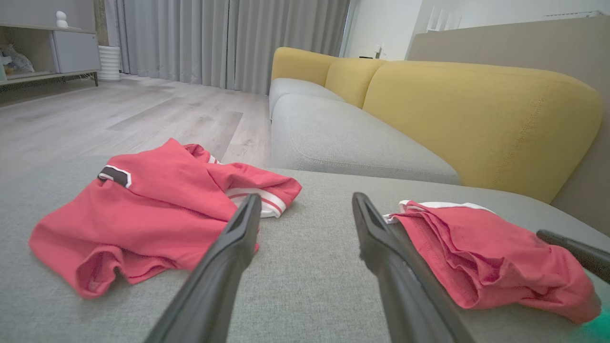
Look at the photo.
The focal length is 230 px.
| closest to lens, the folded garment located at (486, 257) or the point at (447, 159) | folded garment located at (486, 257) |
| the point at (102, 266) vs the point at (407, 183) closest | point at (102, 266) |
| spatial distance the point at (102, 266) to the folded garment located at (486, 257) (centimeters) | 31.1 |
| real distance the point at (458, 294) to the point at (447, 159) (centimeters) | 76.4 |
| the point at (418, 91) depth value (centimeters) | 105.3 |
